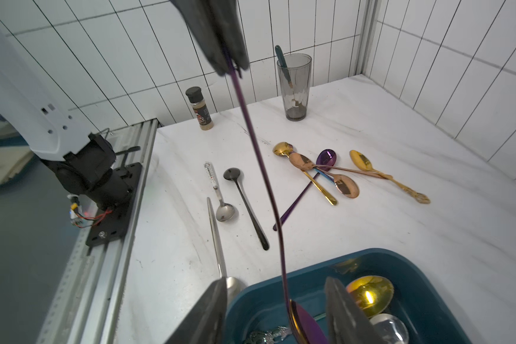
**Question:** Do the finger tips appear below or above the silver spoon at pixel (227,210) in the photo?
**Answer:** Below

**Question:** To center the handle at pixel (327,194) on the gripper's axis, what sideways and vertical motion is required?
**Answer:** Right 10.0 cm / down 11.4 cm

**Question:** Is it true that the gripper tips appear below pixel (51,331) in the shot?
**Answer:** No

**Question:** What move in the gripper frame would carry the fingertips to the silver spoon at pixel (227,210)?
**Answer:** Left 9.4 cm / down 13.5 cm / forward 24.9 cm

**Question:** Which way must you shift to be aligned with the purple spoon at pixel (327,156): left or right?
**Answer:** Right

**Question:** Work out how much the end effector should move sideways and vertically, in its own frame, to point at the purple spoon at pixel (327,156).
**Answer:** Right 11.0 cm / down 6.7 cm

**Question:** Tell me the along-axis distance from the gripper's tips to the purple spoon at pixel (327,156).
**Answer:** 34.0 cm

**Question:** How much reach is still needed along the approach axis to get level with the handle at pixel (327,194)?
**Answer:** 27.1 cm

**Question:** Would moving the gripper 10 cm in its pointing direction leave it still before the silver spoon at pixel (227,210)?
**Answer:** Yes

